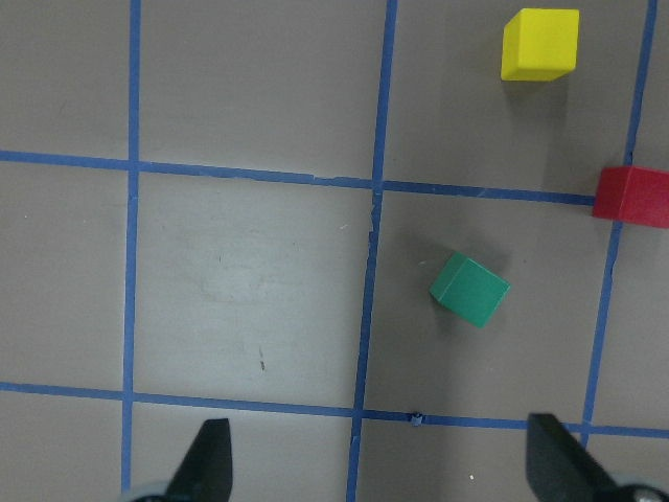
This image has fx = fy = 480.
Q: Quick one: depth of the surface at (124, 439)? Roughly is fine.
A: about 20 in
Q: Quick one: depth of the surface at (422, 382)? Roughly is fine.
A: about 20 in
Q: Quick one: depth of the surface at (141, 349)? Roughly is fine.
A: about 20 in
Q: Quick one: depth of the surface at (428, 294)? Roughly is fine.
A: about 19 in
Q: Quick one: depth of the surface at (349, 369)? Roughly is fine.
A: about 20 in
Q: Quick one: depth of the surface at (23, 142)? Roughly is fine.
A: about 18 in
